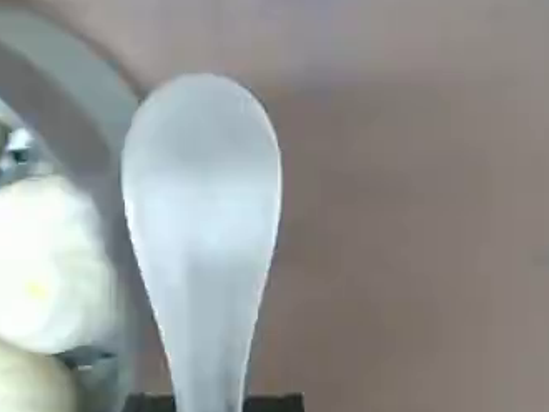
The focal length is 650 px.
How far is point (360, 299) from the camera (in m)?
0.469
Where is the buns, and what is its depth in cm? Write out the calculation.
Location: (37, 266)
Edge pixels: (11, 184), (57, 352)
Span in pixels = √((57 - 11)² + (352 - 184)²) = 174 px
True span ≈ 7.4 cm
Distance from the camera = focal length · true span / span in pixels = 650 · 7.4 / 174 = 27.6 cm
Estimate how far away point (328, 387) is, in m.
0.490
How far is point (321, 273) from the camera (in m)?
0.461
